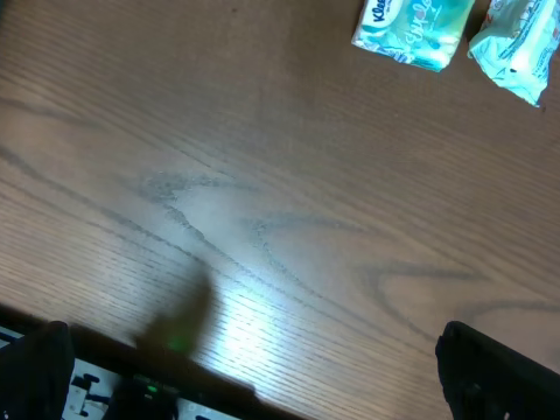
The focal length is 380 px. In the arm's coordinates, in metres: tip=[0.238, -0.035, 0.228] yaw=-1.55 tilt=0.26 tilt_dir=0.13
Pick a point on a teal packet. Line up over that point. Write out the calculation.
Teal packet: pixel (517, 41)
Spot straight below the gripper: (257, 196)
Offset right in the picture: about 0.177 m
Offset up in the picture: about 0.118 m
Picture right, in the arm's axes = (cos(yaw), sin(yaw)) = (cos(-1.55), sin(-1.55)) = (0.021, -1.000)
Picture up, in the arm's axes = (-sin(yaw), cos(yaw)) = (1.000, 0.021)
Move = offset right * picture right + offset up * picture up = 0.177 * (0.021, -1.000) + 0.118 * (1.000, 0.021) = (0.122, -0.175) m
New position = tip + move = (0.238, -0.035) + (0.122, -0.175) = (0.360, -0.210) m
Length of the move = sqrt(0.122^2 + (-0.175)^2) = 0.213 m
Already lined up (within 0.02 m)? 0.213 >= 0.02, so no
